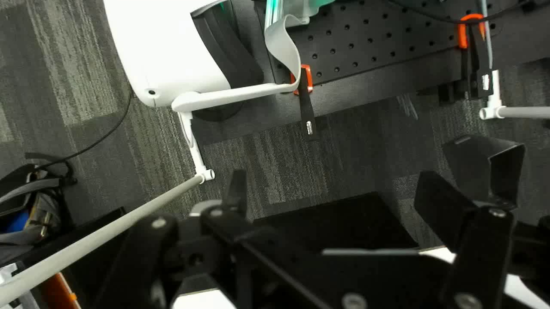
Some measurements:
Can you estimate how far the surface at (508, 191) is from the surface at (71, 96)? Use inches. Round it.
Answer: 65 in
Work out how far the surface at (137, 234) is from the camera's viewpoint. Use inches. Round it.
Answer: 4 in
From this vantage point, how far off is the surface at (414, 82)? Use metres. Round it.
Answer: 0.43 m
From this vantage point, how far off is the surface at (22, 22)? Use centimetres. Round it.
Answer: 124 cm
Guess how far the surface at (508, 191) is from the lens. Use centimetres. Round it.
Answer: 104 cm
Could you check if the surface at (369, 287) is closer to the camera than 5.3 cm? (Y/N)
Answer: N
